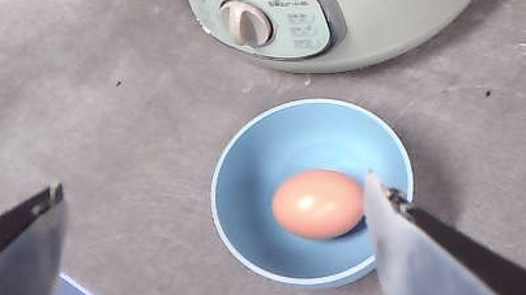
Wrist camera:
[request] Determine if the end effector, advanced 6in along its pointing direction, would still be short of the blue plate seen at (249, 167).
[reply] yes
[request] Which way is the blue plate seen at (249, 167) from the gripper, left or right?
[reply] right
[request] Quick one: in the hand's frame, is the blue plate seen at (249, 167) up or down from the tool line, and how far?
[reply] down: 4.8in
